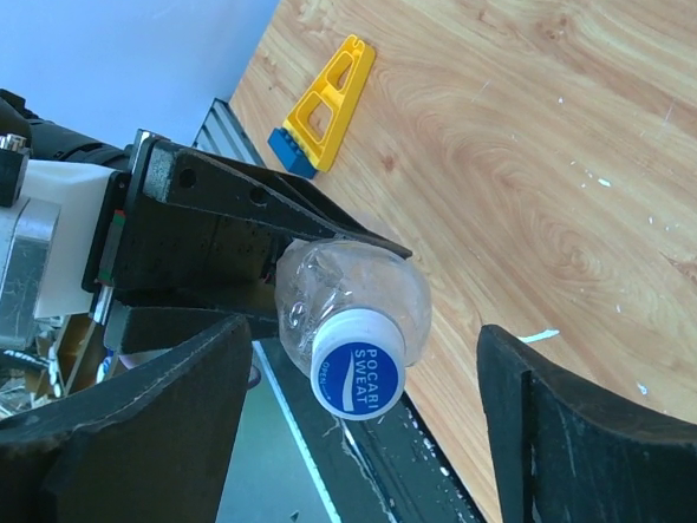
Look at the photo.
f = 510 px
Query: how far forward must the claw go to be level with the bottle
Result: 1.7 centimetres
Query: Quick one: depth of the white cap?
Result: 15.3 centimetres
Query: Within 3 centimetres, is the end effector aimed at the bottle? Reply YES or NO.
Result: YES
